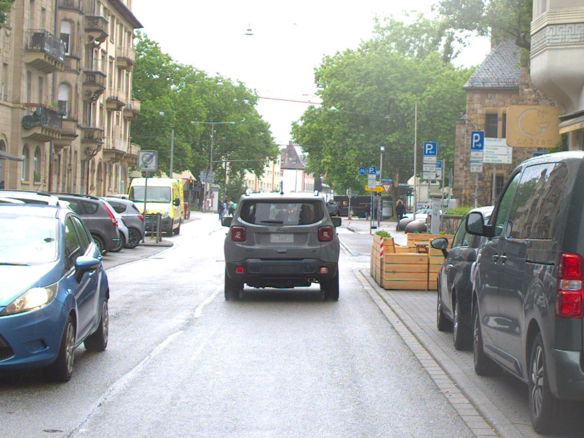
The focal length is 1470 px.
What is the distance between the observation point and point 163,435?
9612 mm

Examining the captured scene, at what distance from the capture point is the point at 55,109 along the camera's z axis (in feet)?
246

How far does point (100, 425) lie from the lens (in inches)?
393

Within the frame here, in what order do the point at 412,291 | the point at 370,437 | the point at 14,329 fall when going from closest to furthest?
1. the point at 370,437
2. the point at 14,329
3. the point at 412,291

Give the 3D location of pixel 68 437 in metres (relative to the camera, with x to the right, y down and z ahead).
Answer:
(-1.43, 1.38, 9.37)

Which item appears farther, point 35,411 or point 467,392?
point 467,392

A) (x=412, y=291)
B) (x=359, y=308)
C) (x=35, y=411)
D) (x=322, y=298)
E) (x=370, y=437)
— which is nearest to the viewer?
(x=370, y=437)

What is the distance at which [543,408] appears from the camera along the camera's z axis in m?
9.85

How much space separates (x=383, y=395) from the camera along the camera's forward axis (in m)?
11.8

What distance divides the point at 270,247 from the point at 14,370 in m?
10.5

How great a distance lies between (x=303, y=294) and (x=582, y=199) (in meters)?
13.0

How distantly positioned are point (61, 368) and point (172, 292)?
1245cm

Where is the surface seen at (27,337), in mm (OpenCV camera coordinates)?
(-2079, 928, 11550)

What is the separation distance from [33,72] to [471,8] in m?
32.5

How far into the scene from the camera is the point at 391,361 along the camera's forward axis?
553 inches

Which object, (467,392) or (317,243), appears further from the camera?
(317,243)

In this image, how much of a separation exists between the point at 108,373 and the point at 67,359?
873 millimetres

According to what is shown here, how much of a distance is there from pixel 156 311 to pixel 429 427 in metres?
10.7

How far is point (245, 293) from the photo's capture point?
2180 centimetres

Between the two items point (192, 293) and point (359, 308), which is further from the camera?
point (192, 293)

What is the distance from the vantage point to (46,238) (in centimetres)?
1343

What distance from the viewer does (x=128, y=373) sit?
42.4ft

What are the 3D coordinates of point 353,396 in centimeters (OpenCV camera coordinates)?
(48, 138, 1144)
